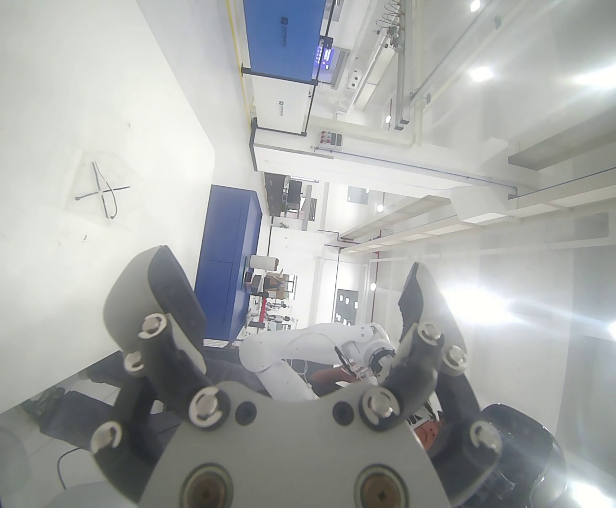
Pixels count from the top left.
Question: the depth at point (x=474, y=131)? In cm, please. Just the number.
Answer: 429.3

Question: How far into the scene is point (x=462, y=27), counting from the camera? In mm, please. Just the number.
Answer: 3260

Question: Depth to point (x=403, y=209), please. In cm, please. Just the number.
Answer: 645.4

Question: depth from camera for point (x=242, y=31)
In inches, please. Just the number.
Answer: 109.3

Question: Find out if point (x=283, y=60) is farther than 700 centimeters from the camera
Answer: no

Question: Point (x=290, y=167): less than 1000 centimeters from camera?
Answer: yes

